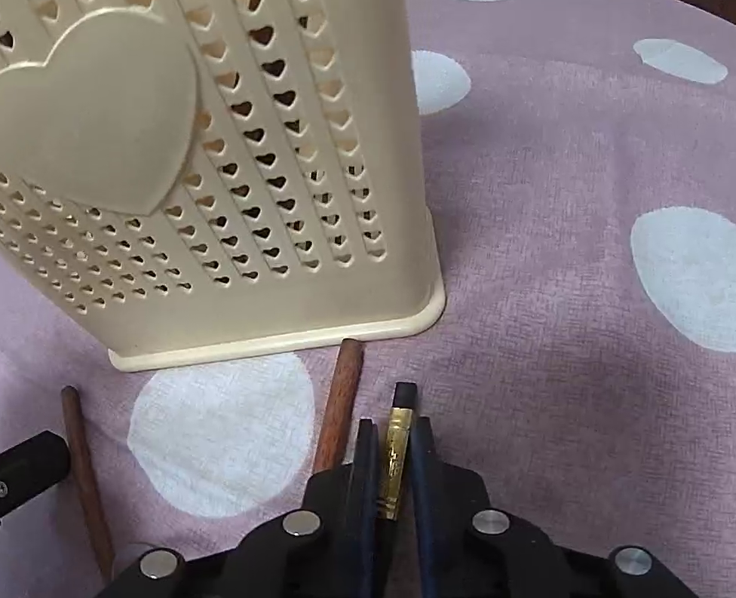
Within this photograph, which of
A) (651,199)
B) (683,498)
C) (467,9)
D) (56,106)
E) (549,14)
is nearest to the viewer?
(56,106)

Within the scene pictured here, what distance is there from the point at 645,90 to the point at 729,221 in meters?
0.106

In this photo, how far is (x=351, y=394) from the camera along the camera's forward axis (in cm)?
13.9

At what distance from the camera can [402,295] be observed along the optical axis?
13.8 centimetres

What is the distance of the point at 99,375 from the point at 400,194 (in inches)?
5.65

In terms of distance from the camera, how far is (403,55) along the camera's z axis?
79 mm

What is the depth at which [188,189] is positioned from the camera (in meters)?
0.098

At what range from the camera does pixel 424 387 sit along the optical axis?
0.451 ft

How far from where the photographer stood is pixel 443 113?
0.722 ft

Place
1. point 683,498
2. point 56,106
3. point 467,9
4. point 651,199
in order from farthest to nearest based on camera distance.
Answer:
point 467,9 > point 651,199 > point 683,498 > point 56,106

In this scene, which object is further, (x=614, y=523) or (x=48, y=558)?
(x=48, y=558)

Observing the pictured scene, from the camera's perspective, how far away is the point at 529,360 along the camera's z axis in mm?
135

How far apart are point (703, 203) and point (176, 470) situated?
0.228m

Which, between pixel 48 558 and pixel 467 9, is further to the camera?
pixel 467 9

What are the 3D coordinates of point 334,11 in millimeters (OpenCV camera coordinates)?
(-6, -48, 67)

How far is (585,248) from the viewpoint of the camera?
0.508 ft

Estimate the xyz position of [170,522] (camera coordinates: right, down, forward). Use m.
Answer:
(-0.064, 0.070, 0.126)

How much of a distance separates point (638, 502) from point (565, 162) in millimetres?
142

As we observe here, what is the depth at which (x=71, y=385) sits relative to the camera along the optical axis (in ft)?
0.537

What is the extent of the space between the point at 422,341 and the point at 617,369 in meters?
0.063

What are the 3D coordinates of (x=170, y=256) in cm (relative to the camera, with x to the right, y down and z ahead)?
(-5.3, -1.2, 11.7)

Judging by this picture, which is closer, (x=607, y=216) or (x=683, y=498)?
(x=683, y=498)

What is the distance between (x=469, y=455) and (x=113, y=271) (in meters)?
0.116
